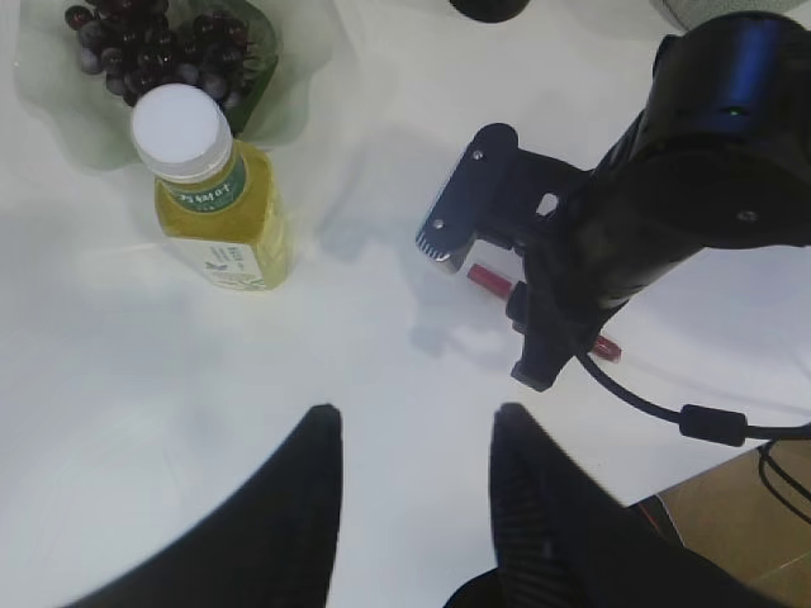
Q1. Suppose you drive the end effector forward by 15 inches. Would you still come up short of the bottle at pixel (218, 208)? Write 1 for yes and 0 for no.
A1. 0

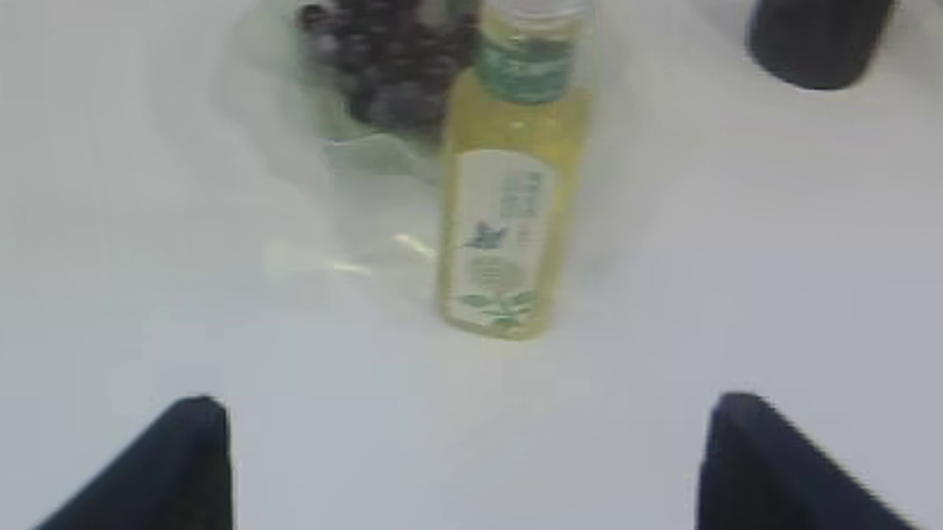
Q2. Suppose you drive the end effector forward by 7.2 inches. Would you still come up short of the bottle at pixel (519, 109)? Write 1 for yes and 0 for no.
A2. 1

